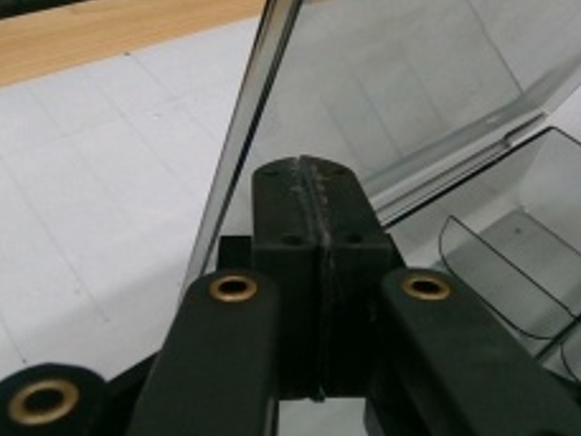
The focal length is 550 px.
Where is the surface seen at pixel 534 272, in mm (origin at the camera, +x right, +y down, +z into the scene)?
(105, 24, 240)

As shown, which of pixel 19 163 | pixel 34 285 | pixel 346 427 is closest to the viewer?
pixel 346 427

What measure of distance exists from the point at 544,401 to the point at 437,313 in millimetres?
16

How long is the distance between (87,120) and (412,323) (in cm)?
24.0

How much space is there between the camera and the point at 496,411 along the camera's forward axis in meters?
0.051

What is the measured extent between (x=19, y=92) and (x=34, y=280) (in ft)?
0.395

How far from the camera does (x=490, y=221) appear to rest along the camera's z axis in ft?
0.847

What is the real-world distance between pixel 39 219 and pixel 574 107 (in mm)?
302

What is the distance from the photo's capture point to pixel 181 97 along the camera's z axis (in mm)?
290

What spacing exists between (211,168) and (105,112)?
0.065 metres

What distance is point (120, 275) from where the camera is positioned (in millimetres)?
210

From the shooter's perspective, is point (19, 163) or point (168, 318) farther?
point (19, 163)

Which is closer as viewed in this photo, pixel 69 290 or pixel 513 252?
pixel 69 290

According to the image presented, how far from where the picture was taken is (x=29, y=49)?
334 millimetres

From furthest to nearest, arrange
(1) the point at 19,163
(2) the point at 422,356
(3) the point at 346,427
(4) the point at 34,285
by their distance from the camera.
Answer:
(1) the point at 19,163, (4) the point at 34,285, (3) the point at 346,427, (2) the point at 422,356

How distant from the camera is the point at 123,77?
11.64 inches

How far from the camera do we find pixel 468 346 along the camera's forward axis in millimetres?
61

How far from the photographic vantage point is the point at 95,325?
19.4 cm

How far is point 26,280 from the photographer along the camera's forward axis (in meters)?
0.202

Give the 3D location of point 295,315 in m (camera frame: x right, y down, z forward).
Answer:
(0.001, 0.014, 0.076)

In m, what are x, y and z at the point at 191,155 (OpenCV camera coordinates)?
(-0.047, -0.029, 0.261)

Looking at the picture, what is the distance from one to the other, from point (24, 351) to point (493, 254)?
0.192 metres

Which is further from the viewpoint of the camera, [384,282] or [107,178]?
[107,178]
